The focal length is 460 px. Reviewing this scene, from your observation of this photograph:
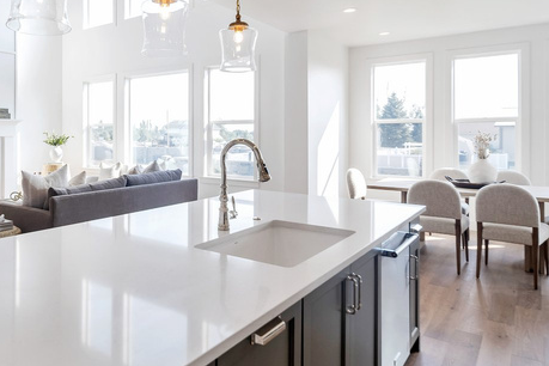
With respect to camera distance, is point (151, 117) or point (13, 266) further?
point (151, 117)

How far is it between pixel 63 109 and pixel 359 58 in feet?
17.3

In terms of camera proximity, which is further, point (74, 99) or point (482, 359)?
point (74, 99)

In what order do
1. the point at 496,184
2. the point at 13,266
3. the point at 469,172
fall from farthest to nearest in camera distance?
the point at 469,172
the point at 496,184
the point at 13,266

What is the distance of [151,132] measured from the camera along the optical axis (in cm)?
745

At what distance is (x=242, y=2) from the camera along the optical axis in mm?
4547

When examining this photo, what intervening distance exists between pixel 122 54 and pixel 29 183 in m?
4.14

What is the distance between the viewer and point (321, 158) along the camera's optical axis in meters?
6.41

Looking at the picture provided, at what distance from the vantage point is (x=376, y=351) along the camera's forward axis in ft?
7.13

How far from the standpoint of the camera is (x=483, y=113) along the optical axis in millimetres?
6592

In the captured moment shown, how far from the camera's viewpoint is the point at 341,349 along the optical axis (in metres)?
1.76

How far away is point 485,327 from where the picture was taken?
3.60 m

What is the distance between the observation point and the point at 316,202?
115 inches

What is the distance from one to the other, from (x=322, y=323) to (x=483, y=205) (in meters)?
3.51

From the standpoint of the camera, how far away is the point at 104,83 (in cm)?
780

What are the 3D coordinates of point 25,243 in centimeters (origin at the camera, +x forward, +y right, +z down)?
(162, -95, 24)

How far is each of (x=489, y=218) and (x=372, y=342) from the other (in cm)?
293

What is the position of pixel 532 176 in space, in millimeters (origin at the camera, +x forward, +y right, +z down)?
(6448, 2882, -147)

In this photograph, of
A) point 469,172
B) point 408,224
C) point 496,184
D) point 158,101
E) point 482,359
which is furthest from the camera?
point 158,101

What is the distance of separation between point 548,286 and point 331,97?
3202 mm

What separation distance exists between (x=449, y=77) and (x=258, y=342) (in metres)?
6.22

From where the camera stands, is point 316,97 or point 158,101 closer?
point 316,97

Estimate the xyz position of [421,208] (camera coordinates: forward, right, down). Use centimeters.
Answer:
(276, 72, 11)
